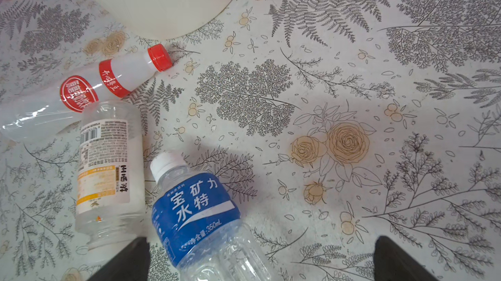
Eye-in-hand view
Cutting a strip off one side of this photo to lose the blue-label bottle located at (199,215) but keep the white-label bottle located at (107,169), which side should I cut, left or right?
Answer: Right
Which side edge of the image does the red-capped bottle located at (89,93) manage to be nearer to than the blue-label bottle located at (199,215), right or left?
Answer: Left
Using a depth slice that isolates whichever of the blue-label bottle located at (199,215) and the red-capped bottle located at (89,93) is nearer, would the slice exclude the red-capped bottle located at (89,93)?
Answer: Yes
